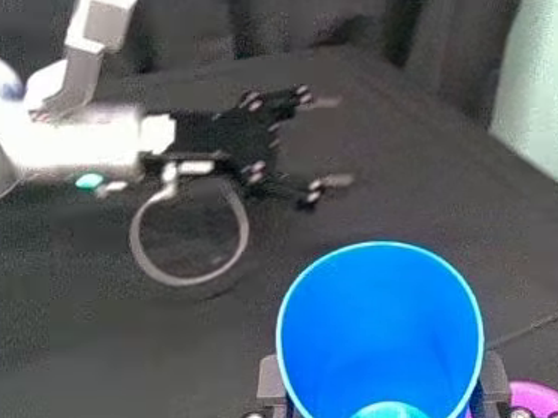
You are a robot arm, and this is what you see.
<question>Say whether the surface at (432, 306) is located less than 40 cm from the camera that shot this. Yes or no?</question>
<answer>Yes</answer>
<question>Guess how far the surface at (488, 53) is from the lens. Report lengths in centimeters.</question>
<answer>84.8 cm</answer>
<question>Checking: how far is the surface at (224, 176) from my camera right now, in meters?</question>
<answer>0.438 m</answer>
